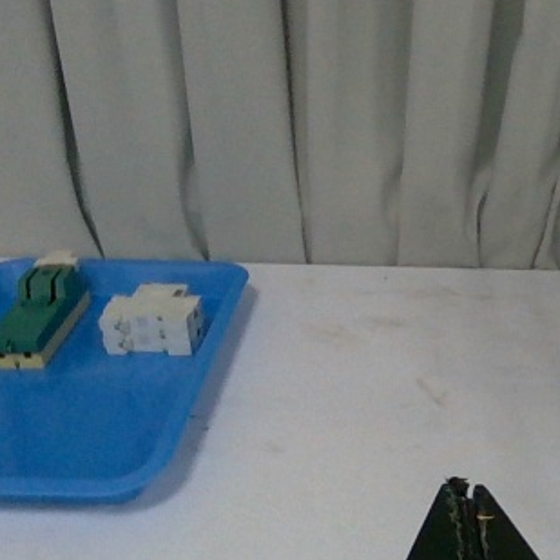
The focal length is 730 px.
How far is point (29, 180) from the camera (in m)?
0.707
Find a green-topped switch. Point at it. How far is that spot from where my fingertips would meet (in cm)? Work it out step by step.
Where the fingertips would meet: at (450, 484), depth ≈ 10.2 cm
Green-topped switch: at (37, 312), depth ≈ 61.7 cm
Ahead = object depth - fingertip depth = 61.7 - 10.2 = 51.5 cm
Right of the fingertips ≈ -30.9 cm
Down from the fingertips ≈ -3.7 cm
Total distance = sqrt(ahead^2 + right^2 + down^2) = sqrt(51.5^2 + (-30.9)^2 + (-3.7)^2) = 60.2 cm
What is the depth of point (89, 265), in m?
0.707
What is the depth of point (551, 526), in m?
0.456
